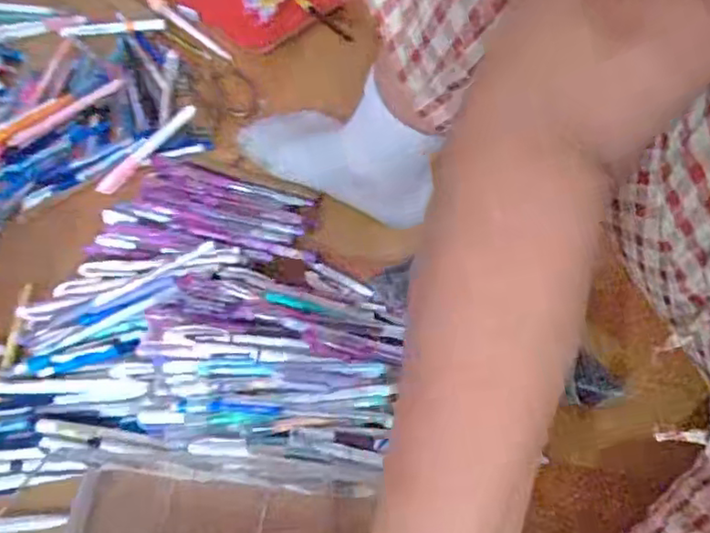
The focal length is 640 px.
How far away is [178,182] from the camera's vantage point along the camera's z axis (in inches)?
24.92

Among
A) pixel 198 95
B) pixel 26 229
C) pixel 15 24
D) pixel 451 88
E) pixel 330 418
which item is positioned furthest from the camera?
pixel 15 24

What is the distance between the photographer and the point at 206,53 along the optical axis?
2.569 ft

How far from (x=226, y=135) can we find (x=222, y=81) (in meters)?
0.10

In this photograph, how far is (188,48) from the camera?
0.79 meters

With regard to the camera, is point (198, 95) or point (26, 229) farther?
point (198, 95)

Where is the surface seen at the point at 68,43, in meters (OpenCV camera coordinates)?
(-0.355, -0.276, 0.796)

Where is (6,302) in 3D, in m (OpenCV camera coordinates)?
(-0.326, 0.034, 0.602)

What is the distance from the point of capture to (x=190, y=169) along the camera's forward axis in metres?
0.66

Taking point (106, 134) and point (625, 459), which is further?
point (106, 134)

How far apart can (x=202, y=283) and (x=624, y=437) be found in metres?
0.36

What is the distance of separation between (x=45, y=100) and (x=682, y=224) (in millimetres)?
648

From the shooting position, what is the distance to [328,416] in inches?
19.15

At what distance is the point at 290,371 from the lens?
492 millimetres

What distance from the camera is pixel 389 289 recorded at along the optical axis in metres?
0.55

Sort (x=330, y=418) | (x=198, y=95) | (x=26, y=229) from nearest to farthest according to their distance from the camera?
1. (x=330, y=418)
2. (x=26, y=229)
3. (x=198, y=95)

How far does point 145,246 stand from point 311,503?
0.882ft

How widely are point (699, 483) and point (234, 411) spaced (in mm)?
313

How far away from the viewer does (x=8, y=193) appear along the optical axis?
2.118ft

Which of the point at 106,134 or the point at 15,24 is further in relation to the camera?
the point at 15,24

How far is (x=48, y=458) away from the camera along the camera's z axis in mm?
489

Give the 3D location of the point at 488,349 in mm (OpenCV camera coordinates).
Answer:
(58, 36, 276)

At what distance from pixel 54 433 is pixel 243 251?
8.35 inches
